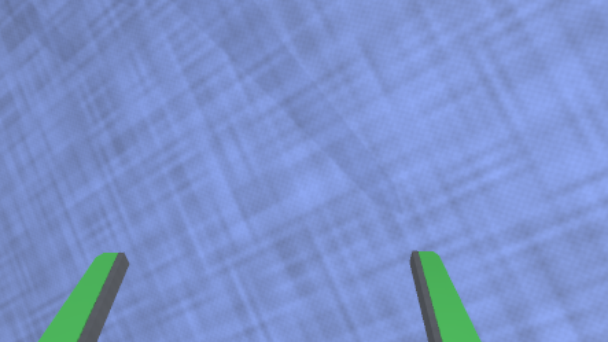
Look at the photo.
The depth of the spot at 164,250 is 13.8 centimetres.
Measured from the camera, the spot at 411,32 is 10.9 centimetres away.
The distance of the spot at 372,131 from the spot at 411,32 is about 2.8 centimetres.
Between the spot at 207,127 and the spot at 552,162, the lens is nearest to the spot at 552,162.
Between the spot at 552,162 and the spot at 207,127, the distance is 9.9 centimetres.
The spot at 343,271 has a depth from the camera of 11.6 centimetres.
